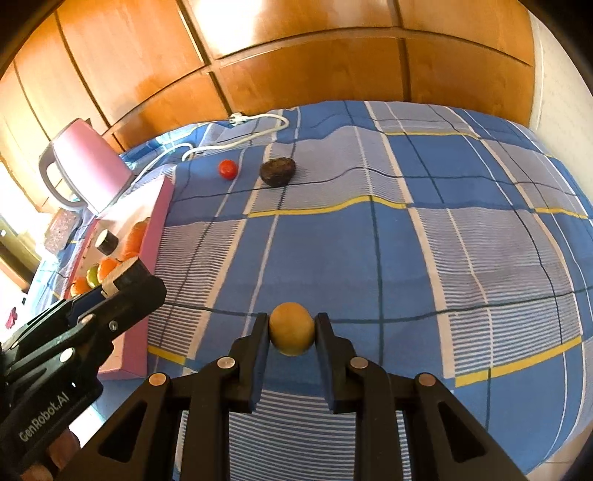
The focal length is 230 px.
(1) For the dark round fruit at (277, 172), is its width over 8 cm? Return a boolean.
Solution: False
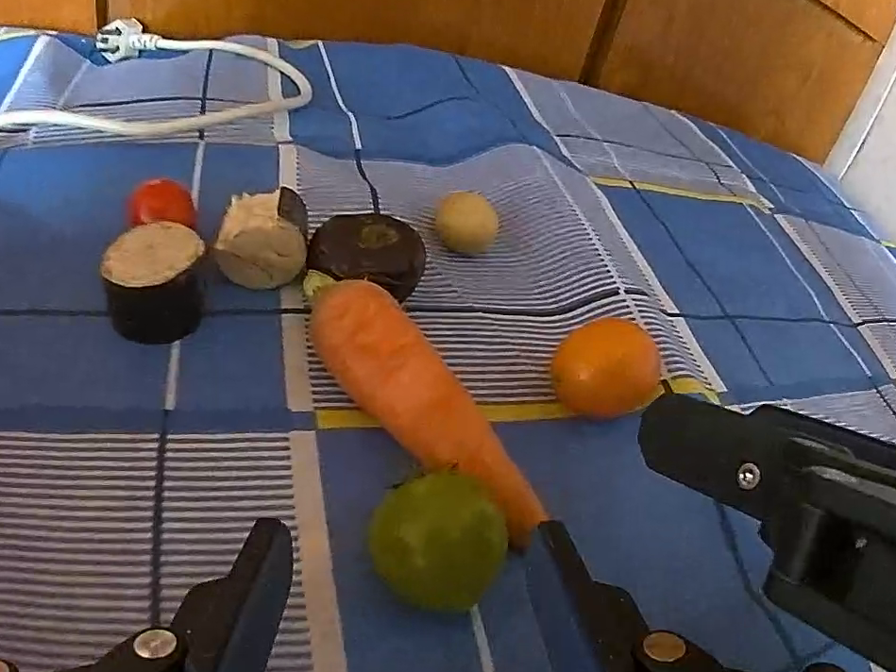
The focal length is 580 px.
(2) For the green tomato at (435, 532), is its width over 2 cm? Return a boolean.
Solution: True
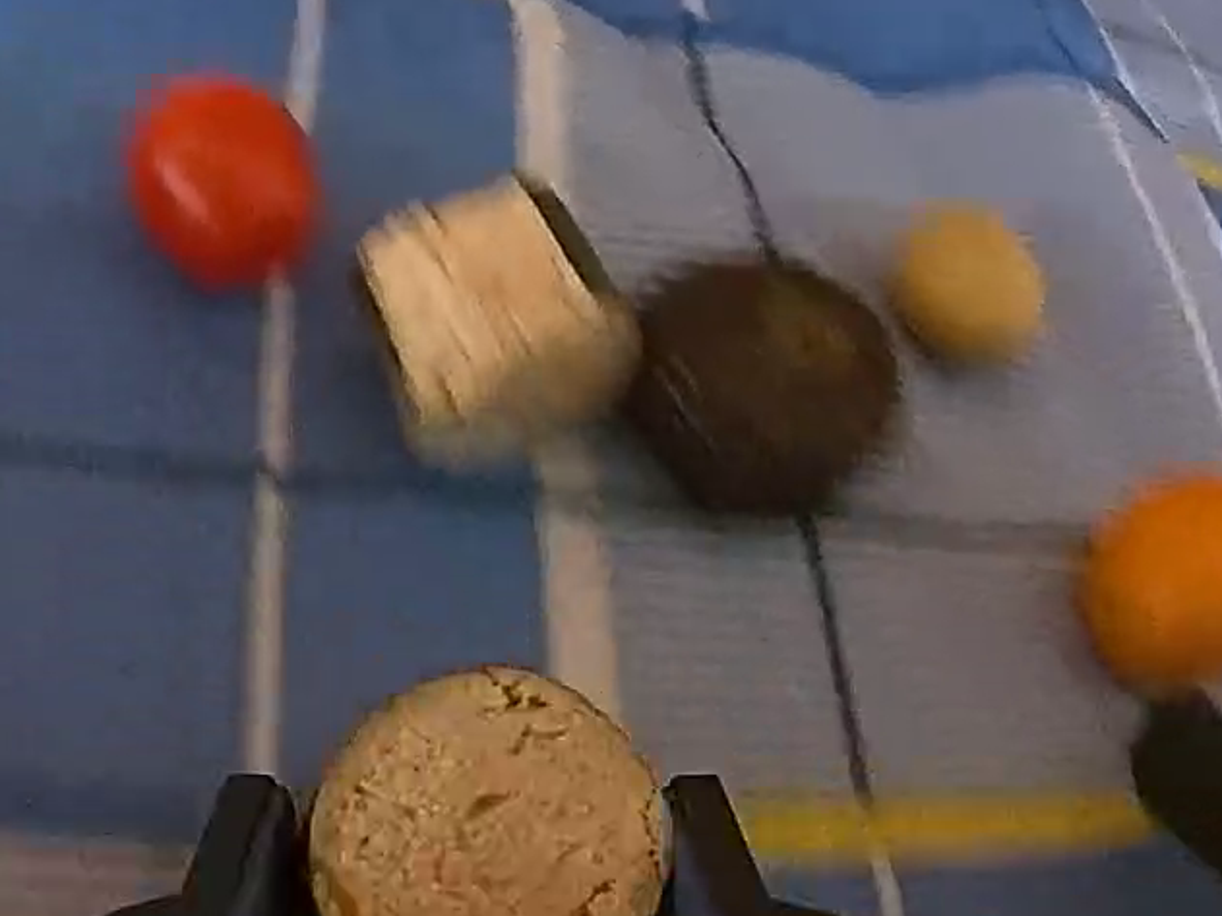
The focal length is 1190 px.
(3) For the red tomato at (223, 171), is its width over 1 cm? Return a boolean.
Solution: True
